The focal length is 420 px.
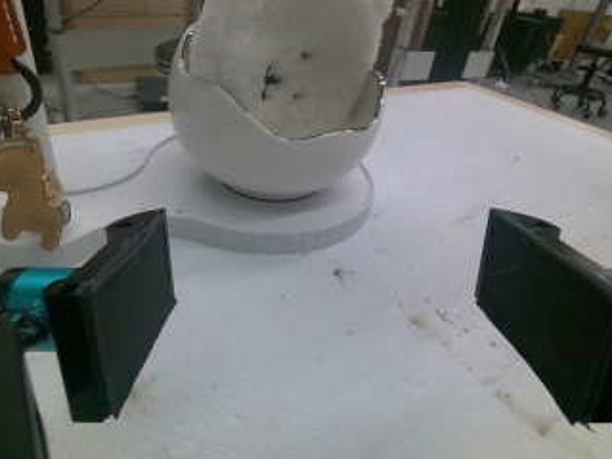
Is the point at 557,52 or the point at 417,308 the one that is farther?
the point at 557,52

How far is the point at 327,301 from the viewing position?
0.733 feet

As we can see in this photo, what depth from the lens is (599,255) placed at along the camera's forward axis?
0.993 feet

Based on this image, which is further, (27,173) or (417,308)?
(417,308)

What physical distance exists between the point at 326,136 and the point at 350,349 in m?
0.11

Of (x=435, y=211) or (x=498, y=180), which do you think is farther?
(x=498, y=180)

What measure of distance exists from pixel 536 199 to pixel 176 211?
29.7 cm

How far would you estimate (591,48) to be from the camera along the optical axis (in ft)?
10.08

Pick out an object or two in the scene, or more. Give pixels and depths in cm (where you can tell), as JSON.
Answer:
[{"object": "fluffy white plush toy", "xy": [295, 58], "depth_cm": 24.3}, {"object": "tan leather horse-shaped keyring", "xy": [27, 192]}, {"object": "glossy white cracked-eggshell bowl", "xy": [266, 155], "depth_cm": 22.6}]

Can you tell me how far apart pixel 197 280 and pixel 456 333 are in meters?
0.14

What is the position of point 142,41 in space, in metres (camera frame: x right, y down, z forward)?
(-0.670, -0.771, 1.664)

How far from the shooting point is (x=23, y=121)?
0.19 metres

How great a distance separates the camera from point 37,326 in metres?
0.07

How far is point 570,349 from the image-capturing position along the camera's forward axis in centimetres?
7.9

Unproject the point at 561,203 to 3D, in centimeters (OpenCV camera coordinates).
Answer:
(21.9, -2.2, 36.4)

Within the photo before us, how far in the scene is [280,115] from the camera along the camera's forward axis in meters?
0.27

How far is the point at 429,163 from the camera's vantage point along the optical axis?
0.39 metres

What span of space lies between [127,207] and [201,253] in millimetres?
54
